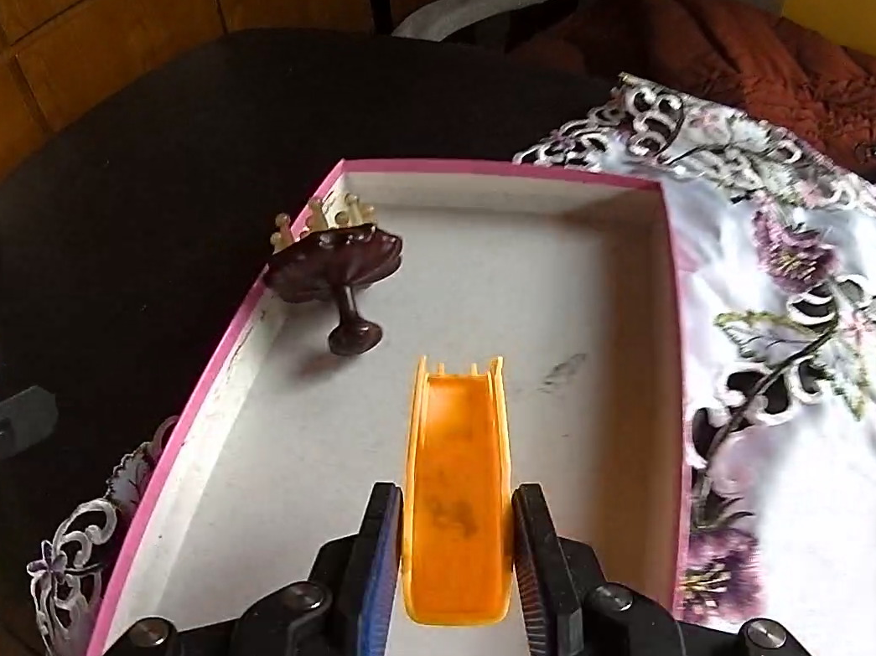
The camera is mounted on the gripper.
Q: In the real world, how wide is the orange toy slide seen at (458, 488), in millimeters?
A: 25 mm
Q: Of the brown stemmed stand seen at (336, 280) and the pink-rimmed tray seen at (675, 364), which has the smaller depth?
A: the pink-rimmed tray
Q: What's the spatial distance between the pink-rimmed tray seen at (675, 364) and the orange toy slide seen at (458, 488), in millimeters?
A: 111 mm
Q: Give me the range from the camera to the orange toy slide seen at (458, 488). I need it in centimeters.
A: 11.8 cm
